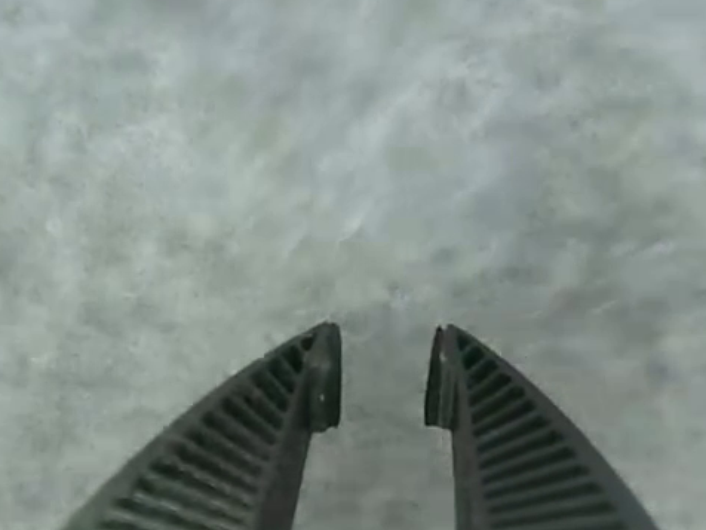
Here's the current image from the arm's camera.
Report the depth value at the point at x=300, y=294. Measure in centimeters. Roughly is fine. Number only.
14
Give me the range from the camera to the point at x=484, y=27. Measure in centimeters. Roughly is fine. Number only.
15
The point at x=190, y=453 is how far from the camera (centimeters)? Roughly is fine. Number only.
10
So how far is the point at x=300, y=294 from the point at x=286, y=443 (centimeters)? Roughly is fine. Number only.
4
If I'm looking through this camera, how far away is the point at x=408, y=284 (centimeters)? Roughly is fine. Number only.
15
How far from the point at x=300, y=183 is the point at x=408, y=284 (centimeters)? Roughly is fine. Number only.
3
